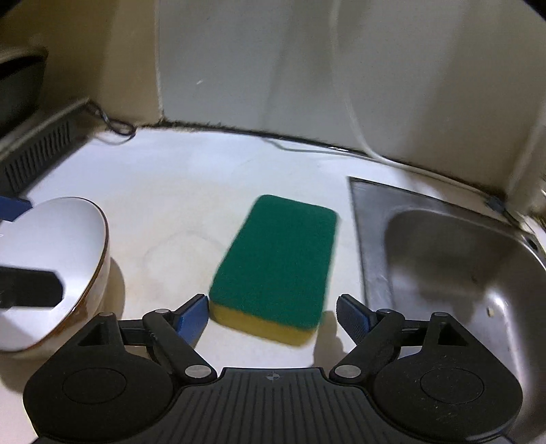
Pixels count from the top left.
I'd like the distance from the camera to the spot at (68, 132). Tell me briefly.
Answer:
Looks like 0.28 m.
Need to know if the spot at (313, 87) is further from the camera than the spot at (298, 434). Answer yes or no.
Answer:
yes
Measure the spot at (192, 102) to the spot at (68, 132), straight line. Tell me briefly.
Answer:
0.21 m or so.
Quick check: how far is the spot at (432, 146) from the spot at (313, 87)? Tell me briefly.
Answer:
Close to 0.20 m.
